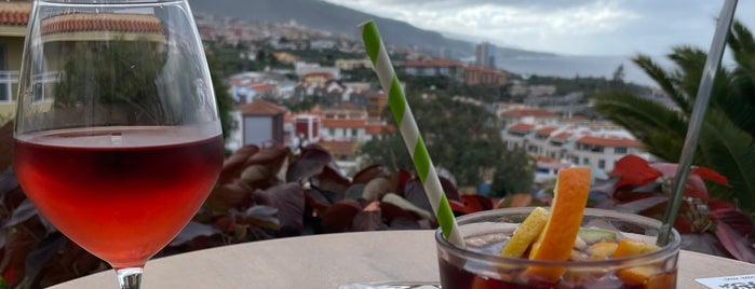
Given the orange slice in drink at (562, 222) and the surface at (237, 168), return the one farther from the camera. the surface at (237, 168)
Say the depth of the green striped paper straw at (410, 133). Report lengths in cm. 50.4 centimetres
Estimate the distance from the camera to the surface at (127, 166). Report lengths in cm. 50.1 centimetres
is the surface at (40, 118) closer than 38 centimetres to the camera no
The surface at (146, 83) is how far from the camera? Report lengths in cm. 50.2 centimetres
